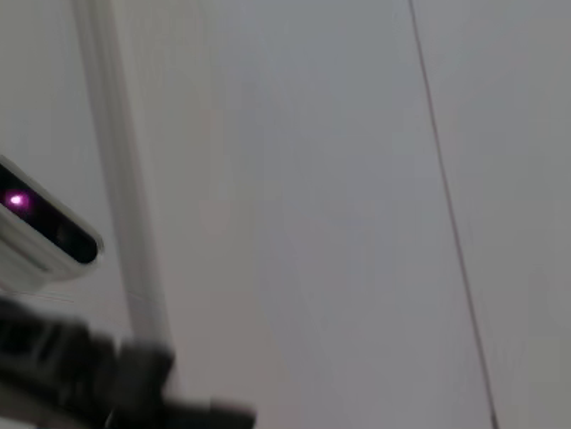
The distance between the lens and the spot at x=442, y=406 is 67 cm.
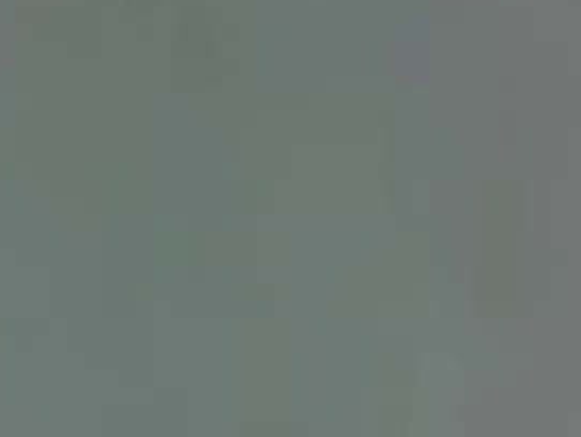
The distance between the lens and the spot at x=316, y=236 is 39 cm.
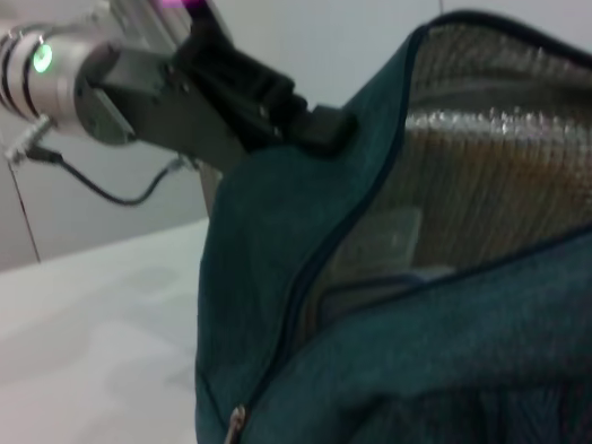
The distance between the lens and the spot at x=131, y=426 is 44 cm.
